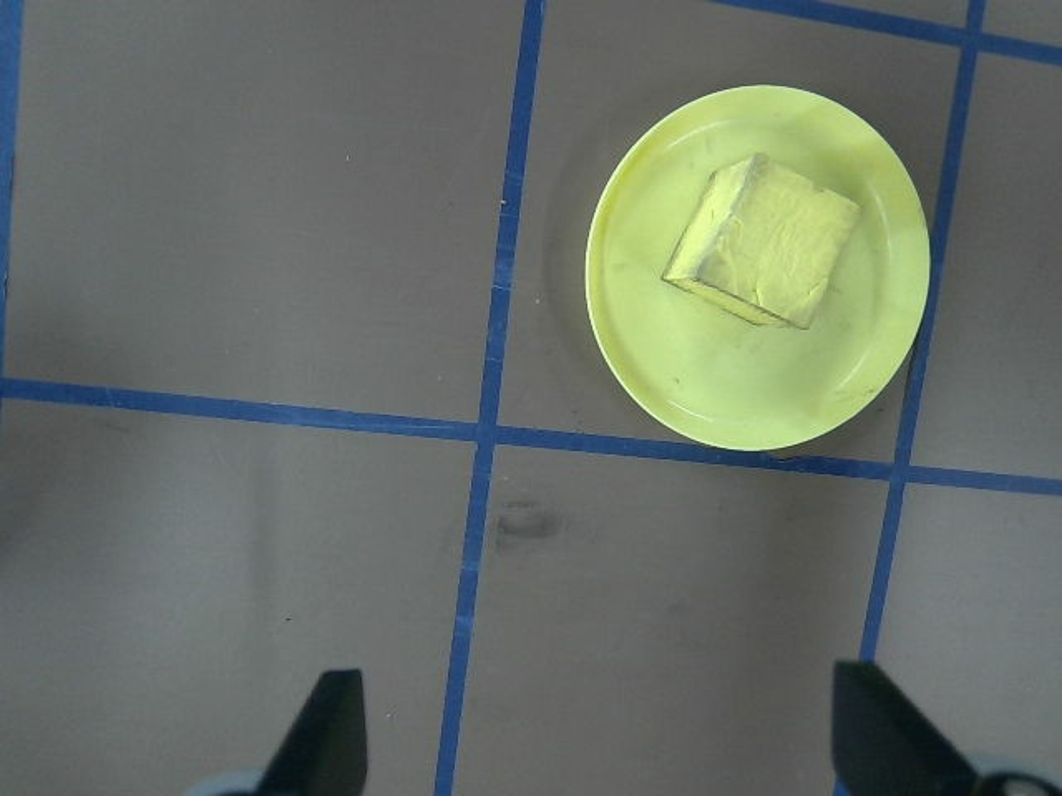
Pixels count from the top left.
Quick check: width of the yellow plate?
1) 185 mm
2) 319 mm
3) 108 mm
1)
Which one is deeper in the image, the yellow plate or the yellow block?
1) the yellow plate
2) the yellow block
1)
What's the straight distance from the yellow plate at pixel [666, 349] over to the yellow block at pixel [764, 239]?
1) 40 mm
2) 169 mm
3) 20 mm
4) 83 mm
4)
